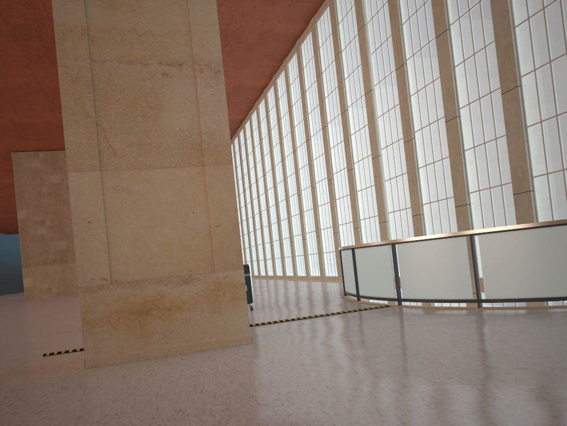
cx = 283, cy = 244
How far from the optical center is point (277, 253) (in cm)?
4680

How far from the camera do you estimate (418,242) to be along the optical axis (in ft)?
40.1

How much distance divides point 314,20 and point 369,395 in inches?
1249

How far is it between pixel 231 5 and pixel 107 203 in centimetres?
2521

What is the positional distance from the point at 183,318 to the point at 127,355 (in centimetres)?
118

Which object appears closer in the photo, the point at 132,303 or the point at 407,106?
the point at 132,303

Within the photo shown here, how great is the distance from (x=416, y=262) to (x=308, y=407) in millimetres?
7947

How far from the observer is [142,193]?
9.17m

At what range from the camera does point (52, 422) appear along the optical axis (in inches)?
219

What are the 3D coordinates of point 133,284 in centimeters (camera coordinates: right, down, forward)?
(-276, 73, 901)

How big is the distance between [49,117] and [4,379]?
4465 centimetres

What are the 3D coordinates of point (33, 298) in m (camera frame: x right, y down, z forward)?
(-29.20, 6.24, 57.24)

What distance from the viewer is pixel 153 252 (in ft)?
30.1

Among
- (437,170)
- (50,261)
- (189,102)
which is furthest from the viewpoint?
(50,261)

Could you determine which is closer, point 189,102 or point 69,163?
point 69,163

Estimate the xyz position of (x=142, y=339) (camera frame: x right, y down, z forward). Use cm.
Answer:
(-260, 172, 900)

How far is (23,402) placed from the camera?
6677mm

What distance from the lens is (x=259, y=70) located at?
134 ft

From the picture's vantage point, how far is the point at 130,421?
17.3ft

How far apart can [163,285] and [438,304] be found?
15973 millimetres

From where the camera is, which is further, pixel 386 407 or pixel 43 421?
pixel 43 421

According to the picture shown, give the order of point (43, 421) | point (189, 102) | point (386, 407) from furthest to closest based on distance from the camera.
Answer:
point (189, 102) → point (43, 421) → point (386, 407)

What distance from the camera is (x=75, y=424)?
17.8ft
